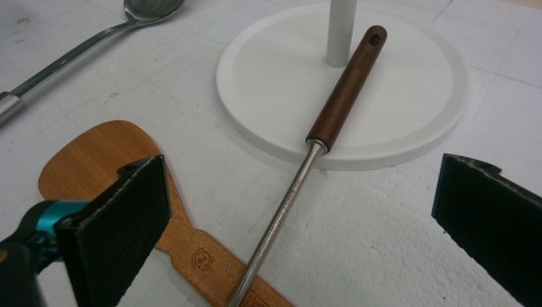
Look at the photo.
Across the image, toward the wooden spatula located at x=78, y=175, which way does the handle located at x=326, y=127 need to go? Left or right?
left

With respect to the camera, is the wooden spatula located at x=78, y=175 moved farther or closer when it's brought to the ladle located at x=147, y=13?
farther

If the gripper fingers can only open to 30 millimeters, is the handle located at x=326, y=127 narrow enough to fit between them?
yes

